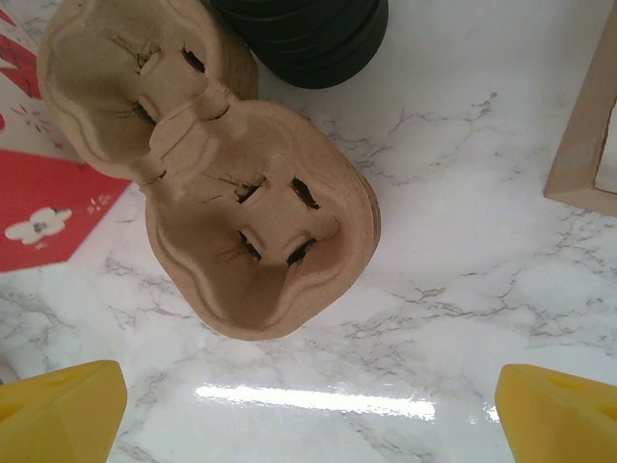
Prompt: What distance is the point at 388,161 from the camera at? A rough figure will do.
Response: That's 25 cm.

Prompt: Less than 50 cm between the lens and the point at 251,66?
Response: yes

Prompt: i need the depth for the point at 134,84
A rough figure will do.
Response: 24 cm or so.

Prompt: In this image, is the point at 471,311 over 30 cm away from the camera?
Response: no

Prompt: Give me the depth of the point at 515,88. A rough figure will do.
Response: 22 cm.

